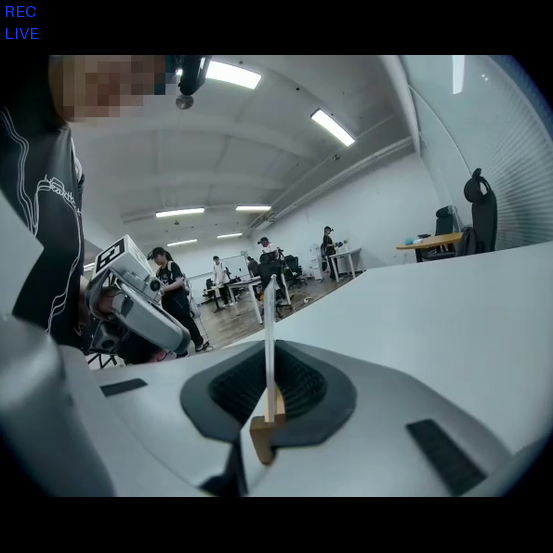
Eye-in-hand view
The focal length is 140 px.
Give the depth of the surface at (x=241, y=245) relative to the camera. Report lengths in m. 6.56
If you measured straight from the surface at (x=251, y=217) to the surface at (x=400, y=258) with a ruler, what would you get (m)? 6.12
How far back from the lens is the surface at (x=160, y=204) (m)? 3.47
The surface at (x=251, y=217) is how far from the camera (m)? 6.41
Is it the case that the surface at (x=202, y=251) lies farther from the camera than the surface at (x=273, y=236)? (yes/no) no
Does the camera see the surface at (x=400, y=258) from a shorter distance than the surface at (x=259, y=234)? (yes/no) yes
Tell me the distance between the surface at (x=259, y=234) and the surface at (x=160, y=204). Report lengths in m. 4.44
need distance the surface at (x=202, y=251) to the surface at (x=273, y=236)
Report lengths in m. 3.63
